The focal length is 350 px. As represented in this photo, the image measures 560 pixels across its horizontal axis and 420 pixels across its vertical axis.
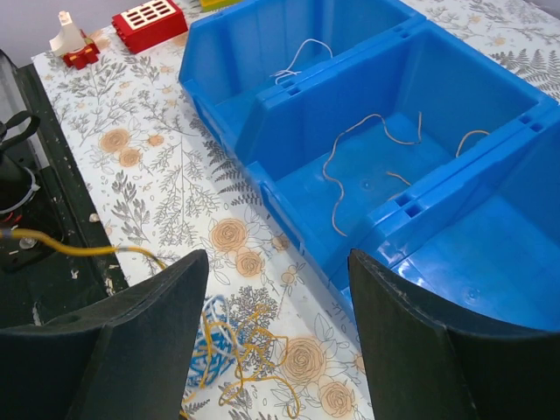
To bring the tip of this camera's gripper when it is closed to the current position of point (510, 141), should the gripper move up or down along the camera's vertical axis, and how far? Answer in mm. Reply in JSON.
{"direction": "up", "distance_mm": 77}

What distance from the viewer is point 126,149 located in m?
0.44

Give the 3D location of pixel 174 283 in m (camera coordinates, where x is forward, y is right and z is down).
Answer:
(0.103, -0.032, 0.021)

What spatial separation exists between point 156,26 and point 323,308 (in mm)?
488

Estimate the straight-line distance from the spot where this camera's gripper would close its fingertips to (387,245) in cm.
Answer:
13.3

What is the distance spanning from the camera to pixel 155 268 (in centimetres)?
35.8

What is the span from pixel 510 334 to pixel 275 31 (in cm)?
45.0

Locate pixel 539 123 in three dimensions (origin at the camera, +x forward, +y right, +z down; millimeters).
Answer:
(278, 212, -74)

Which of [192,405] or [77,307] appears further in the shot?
[77,307]

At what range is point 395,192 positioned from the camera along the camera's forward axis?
0.38 m

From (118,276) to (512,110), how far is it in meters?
0.42

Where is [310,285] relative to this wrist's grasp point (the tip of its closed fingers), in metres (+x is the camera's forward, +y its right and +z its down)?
(0.189, 0.031, 0.051)

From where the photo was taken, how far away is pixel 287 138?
1.142 feet

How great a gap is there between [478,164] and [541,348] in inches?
10.03

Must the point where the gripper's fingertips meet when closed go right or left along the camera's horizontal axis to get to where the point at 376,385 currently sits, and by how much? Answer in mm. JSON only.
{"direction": "right", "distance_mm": 32}

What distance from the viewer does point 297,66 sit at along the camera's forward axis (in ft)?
1.59

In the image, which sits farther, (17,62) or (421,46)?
(17,62)

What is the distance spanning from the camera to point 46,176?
1.432 feet

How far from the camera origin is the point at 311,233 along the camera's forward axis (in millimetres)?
305

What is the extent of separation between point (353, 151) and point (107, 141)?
1.043 feet

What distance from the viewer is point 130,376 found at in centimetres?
7.4

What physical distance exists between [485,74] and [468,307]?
21.7cm

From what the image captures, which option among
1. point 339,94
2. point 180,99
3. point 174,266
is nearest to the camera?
point 174,266

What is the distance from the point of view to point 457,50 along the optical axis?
32.9cm

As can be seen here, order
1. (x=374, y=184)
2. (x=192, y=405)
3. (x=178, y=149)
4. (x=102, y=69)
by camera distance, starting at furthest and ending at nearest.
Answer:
(x=102, y=69) > (x=178, y=149) > (x=374, y=184) > (x=192, y=405)

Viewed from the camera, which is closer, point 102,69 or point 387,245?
point 387,245

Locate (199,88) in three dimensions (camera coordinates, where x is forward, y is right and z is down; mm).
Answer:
(407, -96, -148)
